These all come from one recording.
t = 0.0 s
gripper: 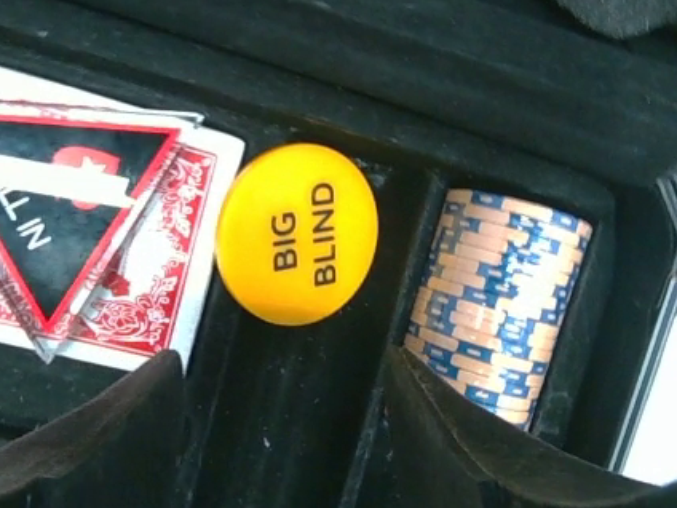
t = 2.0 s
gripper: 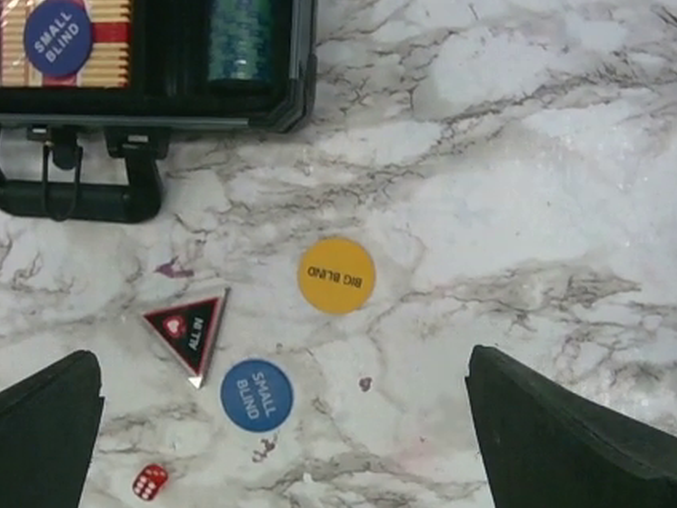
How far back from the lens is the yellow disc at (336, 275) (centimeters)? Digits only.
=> 39
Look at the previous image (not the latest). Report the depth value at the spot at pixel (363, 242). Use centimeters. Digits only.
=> 18
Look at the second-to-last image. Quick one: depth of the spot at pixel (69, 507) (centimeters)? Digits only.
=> 7
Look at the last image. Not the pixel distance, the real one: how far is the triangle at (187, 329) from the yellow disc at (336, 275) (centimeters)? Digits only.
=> 11
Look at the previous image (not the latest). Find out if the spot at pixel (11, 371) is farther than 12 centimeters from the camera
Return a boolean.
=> True
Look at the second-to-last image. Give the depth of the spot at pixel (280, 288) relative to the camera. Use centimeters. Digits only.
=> 17
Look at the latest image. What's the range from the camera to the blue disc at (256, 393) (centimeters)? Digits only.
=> 41
